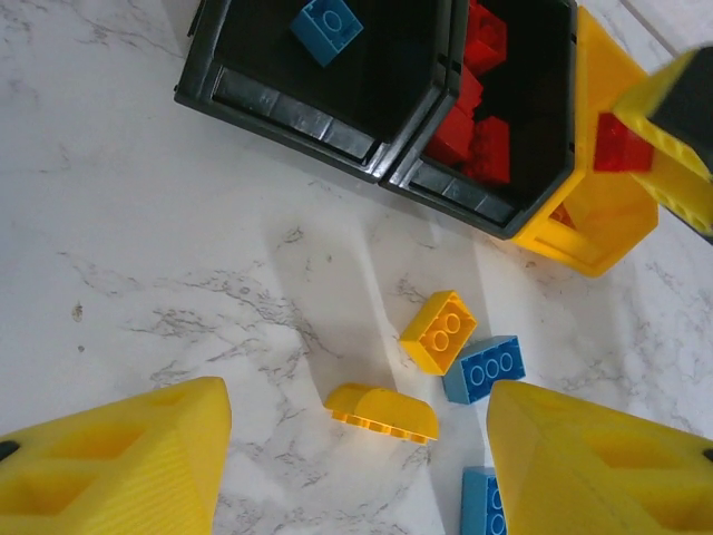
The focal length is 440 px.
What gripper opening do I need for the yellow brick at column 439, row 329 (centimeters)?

5.2

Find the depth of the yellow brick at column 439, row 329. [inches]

11.3

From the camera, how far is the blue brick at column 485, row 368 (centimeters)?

30.3

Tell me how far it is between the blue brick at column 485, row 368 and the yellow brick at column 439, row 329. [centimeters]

4.8

